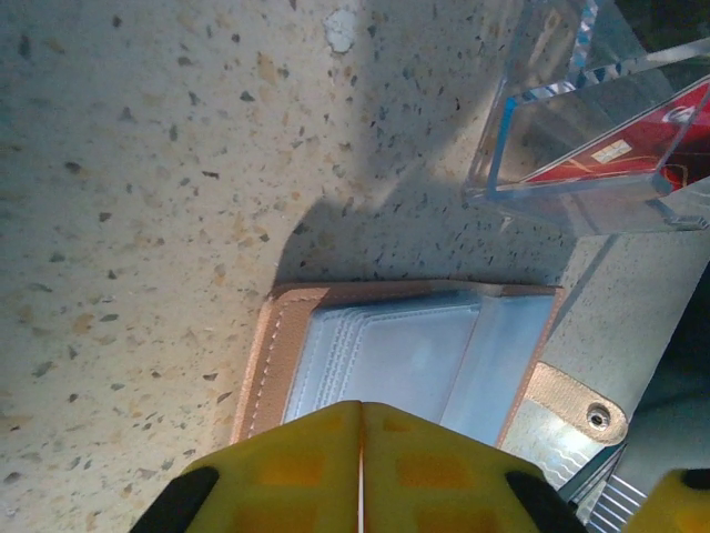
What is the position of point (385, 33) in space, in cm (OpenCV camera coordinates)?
(0.6, -4.9, 9.1)

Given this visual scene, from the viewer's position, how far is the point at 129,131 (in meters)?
0.066

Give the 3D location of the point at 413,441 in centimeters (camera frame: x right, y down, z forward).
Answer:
(1.0, 2.9, 7.1)

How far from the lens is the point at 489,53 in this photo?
0.116 m

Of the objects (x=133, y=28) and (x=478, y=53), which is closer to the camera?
(x=133, y=28)

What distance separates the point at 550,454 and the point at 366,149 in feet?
1.130

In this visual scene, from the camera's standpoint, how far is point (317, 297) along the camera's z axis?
9.9 centimetres

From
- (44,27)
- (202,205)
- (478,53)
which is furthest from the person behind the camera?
(478,53)

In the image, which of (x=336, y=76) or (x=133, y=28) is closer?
(x=133, y=28)

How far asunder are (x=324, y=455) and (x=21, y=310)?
5.2cm

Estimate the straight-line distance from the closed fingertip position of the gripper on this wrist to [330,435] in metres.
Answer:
0.021

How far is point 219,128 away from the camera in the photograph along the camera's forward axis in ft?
0.247

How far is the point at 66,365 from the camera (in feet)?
0.239

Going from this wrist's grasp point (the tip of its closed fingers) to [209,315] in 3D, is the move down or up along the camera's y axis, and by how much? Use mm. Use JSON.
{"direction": "up", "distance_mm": 24}

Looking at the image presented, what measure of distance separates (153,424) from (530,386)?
190 millimetres

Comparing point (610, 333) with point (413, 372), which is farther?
point (610, 333)

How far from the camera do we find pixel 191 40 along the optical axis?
67mm

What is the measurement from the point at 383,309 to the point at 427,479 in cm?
4.9

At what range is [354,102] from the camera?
9.2cm

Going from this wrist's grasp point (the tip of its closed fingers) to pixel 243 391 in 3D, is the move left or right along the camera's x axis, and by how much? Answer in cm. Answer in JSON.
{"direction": "left", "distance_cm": 2.6}

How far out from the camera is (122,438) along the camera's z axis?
8.5cm

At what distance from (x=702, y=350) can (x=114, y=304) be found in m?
0.743

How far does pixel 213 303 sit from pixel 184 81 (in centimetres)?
4.2

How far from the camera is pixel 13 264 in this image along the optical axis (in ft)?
0.206

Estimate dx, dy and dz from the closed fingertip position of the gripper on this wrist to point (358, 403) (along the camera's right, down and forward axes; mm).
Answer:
(0, -7, -6)

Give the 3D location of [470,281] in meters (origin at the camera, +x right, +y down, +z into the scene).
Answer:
(0.041, 0.005, 0.152)

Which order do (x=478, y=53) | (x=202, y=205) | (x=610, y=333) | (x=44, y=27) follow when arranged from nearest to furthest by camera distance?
(x=44, y=27) < (x=202, y=205) < (x=478, y=53) < (x=610, y=333)
